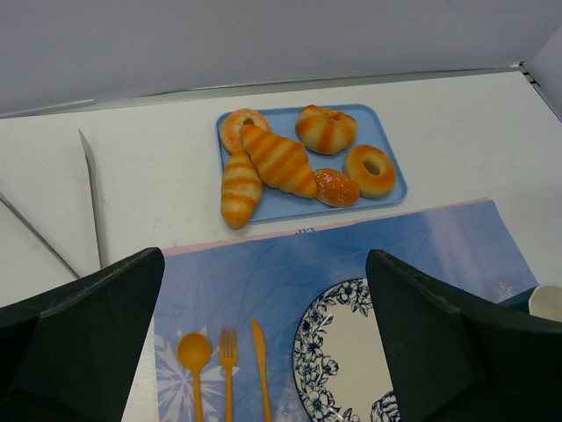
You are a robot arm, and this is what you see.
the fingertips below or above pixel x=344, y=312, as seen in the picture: above
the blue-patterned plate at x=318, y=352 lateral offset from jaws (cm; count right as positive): 6
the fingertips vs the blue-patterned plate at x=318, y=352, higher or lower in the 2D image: higher
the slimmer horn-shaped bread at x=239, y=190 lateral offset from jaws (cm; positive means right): -5
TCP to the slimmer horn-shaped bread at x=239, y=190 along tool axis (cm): 26
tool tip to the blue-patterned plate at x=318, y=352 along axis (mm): 64
